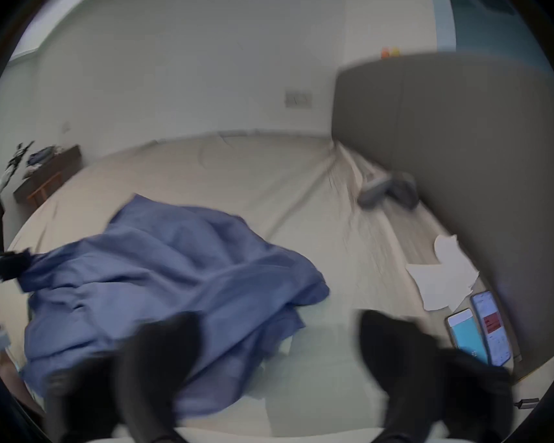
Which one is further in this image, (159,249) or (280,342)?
(159,249)

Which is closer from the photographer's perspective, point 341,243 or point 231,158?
point 341,243

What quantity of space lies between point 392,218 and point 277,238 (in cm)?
27.5

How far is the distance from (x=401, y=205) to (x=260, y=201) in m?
0.370

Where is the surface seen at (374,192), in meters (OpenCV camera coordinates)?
(0.220, -0.069, 0.378)

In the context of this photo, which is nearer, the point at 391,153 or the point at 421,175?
the point at 421,175

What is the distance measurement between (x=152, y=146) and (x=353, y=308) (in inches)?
54.84

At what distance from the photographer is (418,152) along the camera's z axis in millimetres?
411

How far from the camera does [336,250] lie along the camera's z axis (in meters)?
0.295

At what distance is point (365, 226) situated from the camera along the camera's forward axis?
1.144 ft

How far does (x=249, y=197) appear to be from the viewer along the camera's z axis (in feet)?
1.409

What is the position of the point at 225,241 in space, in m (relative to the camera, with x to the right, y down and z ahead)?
(-0.087, 0.034, 0.302)

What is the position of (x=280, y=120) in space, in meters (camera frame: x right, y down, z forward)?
(0.024, -0.692, 1.137)

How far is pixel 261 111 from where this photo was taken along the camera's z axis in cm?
109.7

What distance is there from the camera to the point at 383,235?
1.066 feet

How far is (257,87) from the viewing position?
39.05 inches

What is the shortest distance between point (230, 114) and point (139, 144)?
779 millimetres

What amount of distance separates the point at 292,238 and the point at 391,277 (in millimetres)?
181

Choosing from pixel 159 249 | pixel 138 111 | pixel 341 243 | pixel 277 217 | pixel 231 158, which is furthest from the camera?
pixel 138 111

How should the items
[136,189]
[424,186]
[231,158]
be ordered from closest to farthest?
1. [424,186]
2. [136,189]
3. [231,158]

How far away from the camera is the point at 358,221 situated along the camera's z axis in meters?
0.361

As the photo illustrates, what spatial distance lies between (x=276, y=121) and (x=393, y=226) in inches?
42.71

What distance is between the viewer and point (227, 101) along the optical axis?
1038mm
